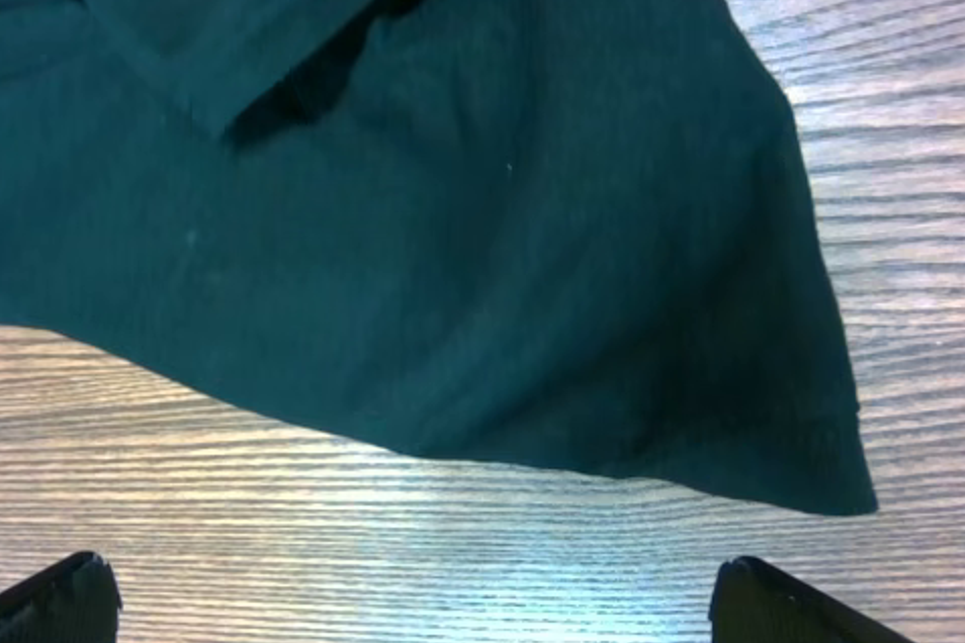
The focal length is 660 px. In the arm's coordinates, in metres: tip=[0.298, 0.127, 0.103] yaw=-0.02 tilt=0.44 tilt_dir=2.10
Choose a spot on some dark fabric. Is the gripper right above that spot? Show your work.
Dark fabric: pixel (421, 215)
Spot straight below the gripper: (492, 455)
Offset right in the picture ~ -0.022 m
Offset up in the picture ~ 0.069 m
Picture right, in the arm's axes = (cos(yaw), sin(yaw)) = (cos(-0.02), sin(-0.02)) = (1.000, -0.020)
Picture up, in the arm's axes = (-sin(yaw), cos(yaw)) = (0.020, 1.000)
Move = offset right * picture right + offset up * picture up = -0.022 * (1.000, -0.020) + 0.069 * (0.020, 1.000) = (-0.021, 0.069) m
Target = tip + move = (0.298, 0.127) + (-0.021, 0.069) = (0.277, 0.196) m
Distance to move = sqrt((-0.021)**2 + 0.069**2) = 0.072 m
Lined up (within 0.02 m)? 0.072 >= 0.02, so no
